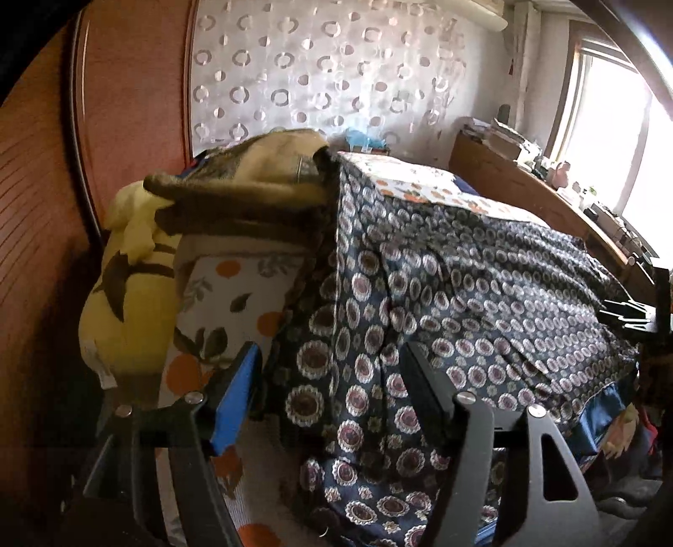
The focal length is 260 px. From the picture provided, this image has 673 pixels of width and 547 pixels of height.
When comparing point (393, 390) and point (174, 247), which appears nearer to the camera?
point (393, 390)

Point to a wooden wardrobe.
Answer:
(38, 211)

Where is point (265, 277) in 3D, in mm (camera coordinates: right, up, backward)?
(-48, 5, -188)

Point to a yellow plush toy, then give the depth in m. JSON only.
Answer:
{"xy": [126, 303], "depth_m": 0.238}

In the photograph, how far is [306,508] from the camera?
0.08 m

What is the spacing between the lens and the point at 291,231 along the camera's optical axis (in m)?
0.20

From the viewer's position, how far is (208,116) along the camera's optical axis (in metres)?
1.48

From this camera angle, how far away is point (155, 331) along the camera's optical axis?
0.24m

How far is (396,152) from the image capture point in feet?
6.14

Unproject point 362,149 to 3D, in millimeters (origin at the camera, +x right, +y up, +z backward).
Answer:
(232, 964, -1682)

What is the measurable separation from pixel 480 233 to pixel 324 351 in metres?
0.27

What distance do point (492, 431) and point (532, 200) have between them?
175.5 centimetres

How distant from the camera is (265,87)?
141.8cm

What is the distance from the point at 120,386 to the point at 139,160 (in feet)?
2.24

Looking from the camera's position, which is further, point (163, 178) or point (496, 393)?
point (163, 178)

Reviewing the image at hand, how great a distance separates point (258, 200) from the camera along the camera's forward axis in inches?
7.13

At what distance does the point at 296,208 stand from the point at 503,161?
188.7 cm

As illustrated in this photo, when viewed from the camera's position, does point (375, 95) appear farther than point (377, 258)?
Yes

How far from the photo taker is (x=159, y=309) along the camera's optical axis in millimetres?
252
